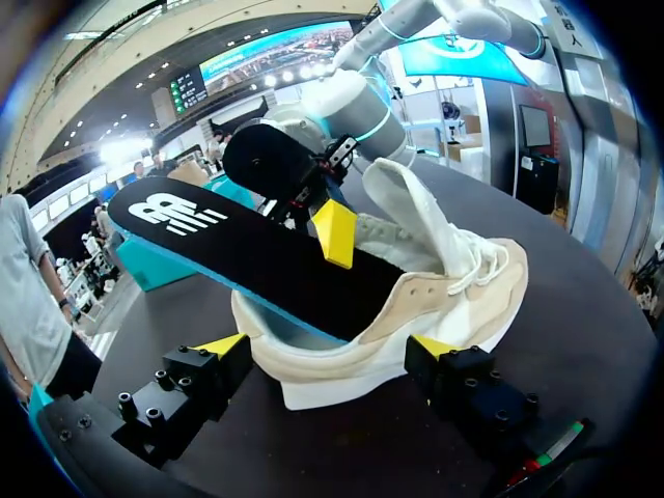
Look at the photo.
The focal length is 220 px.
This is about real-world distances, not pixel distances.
spatial distance the spot at pixel [299, 432] to the spot at pixel [171, 109]: 781 centimeters
front-most of the spot at pixel [193, 128], the spot at pixel [454, 287]: the spot at pixel [454, 287]
camera range gap the spot at pixel [171, 109] over the spot at pixel [299, 432]: 412 centimeters
camera depth of the spot at pixel [500, 174]: 144 centimeters
